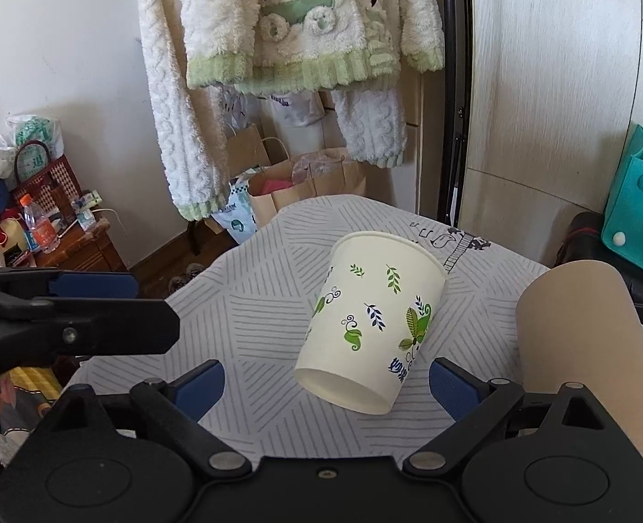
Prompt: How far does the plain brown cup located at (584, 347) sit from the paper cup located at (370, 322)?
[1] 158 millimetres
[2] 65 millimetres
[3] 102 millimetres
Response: 3

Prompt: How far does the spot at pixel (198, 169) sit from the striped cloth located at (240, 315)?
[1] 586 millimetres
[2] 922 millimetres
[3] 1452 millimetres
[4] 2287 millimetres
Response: 1

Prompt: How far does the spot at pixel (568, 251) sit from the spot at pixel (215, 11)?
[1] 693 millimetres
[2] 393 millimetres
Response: 1

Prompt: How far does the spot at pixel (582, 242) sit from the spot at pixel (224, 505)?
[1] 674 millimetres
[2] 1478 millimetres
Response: 1

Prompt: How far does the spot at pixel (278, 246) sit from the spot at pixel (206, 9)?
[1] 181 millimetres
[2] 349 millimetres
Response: 2

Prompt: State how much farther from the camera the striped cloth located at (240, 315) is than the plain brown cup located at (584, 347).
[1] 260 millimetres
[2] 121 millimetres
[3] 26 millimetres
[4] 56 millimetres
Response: 2

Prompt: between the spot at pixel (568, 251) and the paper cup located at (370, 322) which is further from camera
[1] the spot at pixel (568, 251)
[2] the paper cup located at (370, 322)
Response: 1

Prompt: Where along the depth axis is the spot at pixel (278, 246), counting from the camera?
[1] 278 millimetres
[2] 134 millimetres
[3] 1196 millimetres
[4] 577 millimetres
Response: 1

